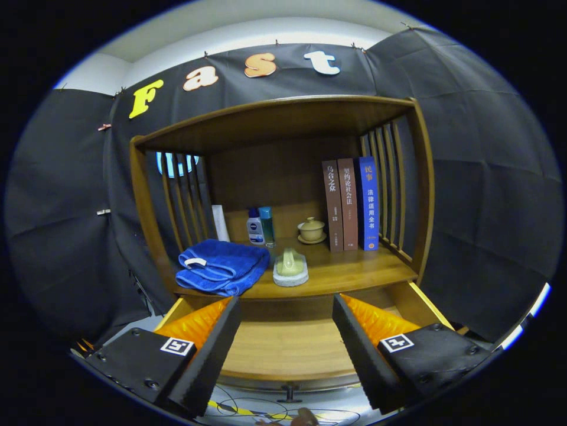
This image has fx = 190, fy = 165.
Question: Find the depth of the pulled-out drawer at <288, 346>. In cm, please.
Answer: 30.2

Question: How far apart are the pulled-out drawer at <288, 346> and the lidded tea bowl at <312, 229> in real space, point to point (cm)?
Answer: 35.8

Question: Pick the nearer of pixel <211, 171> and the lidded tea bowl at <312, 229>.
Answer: lidded tea bowl at <312, 229>

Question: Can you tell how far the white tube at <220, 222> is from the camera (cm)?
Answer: 58.1

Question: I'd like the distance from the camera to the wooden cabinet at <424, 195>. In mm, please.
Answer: 275

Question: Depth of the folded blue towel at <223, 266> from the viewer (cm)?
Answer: 36.4

